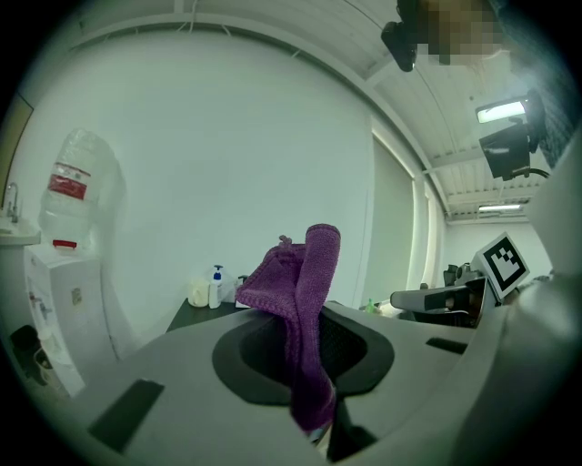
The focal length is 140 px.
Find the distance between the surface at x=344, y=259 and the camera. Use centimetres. Around 88.2 cm.
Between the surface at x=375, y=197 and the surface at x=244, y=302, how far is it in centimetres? Around 155.6 cm.
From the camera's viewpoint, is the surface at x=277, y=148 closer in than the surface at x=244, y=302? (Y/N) N.
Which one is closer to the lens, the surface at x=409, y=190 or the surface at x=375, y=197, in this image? The surface at x=375, y=197.
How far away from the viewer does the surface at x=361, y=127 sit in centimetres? Around 101.1 cm.
